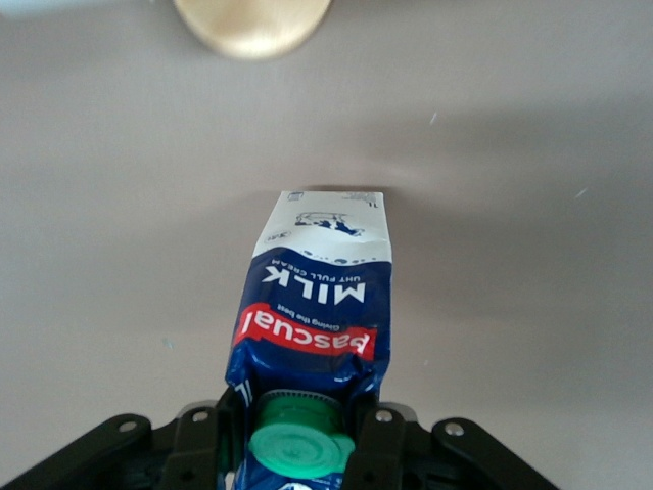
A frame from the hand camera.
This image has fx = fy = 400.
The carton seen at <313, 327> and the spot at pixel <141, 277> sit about 291 mm from each other.
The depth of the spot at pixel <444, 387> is 373 mm.
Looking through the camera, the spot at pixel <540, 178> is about 302 mm away.
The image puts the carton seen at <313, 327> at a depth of 136 mm.
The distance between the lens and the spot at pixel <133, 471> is 103 mm.
